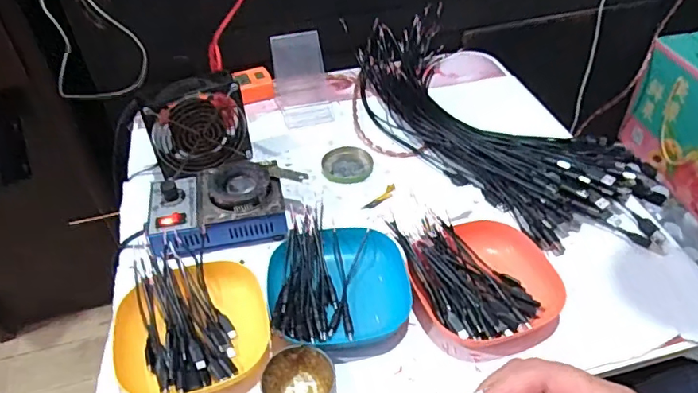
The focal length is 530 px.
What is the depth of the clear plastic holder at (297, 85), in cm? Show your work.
Opposite edges: (294, 33), (308, 126)
Physical span ≈ 14.0 cm
Span in the image = √((308 − 294)² + (126 − 33)²) = 94 px
Distance = focal length × physical span ÷ span in the image = 530 × 14.0 ÷ 94 = 78.9 cm
